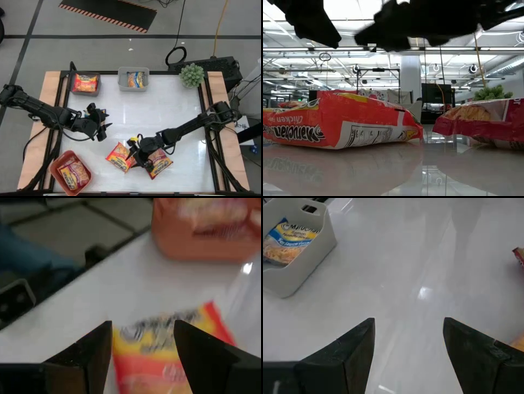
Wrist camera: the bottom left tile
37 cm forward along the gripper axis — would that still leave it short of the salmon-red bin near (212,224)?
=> No
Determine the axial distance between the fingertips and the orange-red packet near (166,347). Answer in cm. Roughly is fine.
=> Approx. 4 cm
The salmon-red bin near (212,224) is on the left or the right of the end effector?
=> Right
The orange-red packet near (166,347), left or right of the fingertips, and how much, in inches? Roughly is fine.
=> 1 in right
